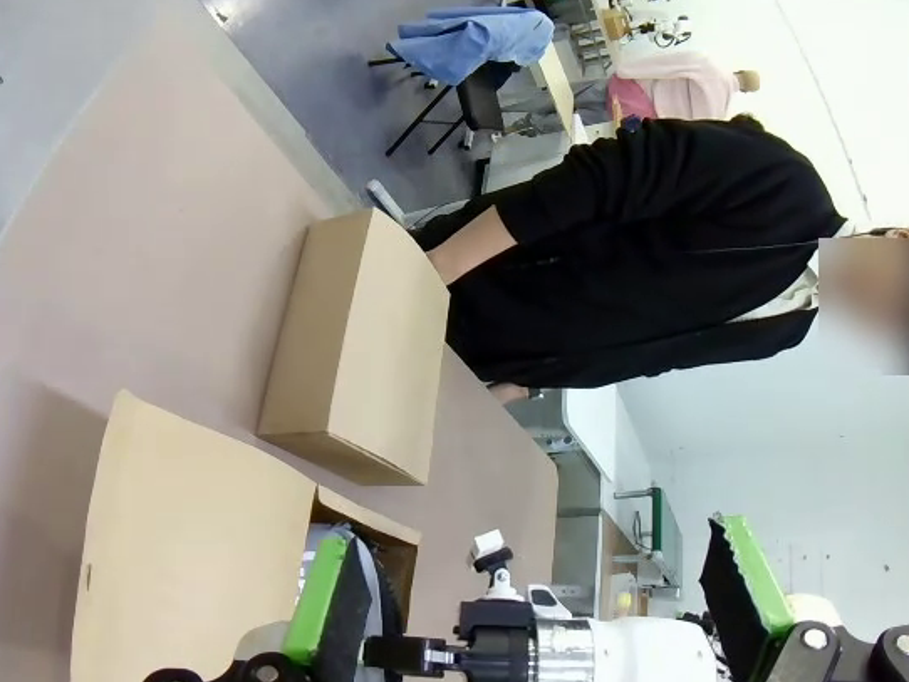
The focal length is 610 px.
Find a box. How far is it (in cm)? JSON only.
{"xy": [349, 403], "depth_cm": 53.2}
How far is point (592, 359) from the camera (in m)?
0.958
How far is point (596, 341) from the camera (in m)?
0.922
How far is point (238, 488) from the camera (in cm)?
39.9
